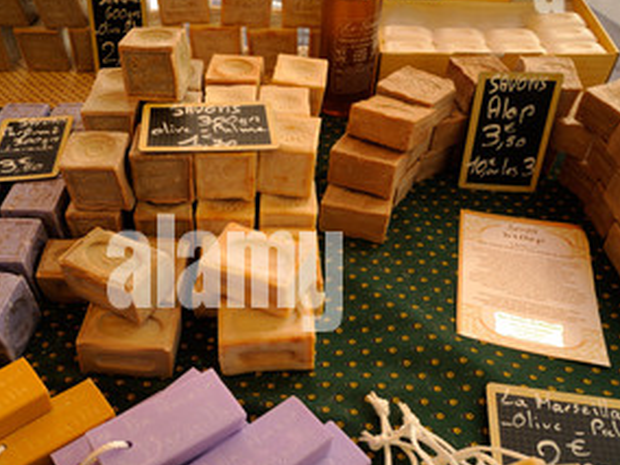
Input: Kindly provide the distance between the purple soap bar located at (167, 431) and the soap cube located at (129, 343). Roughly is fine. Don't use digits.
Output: Ten centimetres.
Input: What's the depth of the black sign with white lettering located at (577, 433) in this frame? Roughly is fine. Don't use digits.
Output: Forty-four centimetres.
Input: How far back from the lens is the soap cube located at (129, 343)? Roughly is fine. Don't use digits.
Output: Forty-seven centimetres.
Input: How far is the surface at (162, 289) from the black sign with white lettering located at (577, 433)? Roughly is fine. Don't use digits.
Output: Twenty-eight centimetres.
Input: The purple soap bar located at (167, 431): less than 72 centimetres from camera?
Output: Yes.
